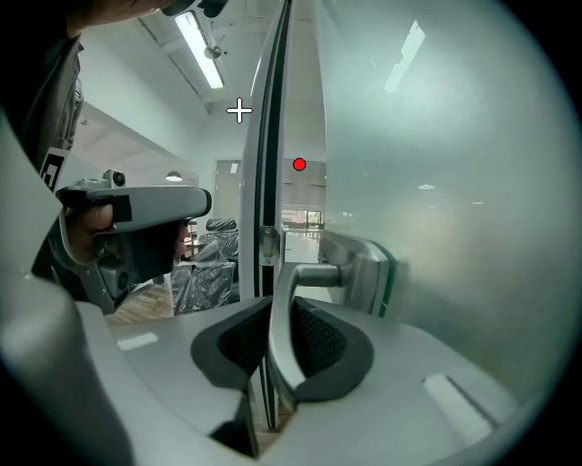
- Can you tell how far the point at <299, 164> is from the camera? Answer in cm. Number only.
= 303.4
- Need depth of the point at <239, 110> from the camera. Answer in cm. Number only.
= 270.9
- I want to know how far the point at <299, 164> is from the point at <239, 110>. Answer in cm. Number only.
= 210.9
